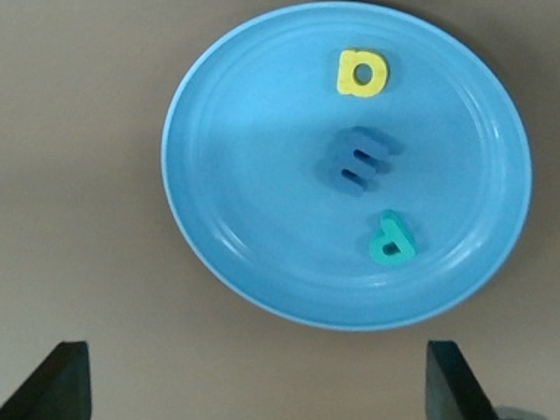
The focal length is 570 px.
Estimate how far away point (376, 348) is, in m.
0.379
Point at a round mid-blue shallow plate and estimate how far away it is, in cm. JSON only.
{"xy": [260, 117], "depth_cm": 31.8}
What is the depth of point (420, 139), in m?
0.306
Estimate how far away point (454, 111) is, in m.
0.294
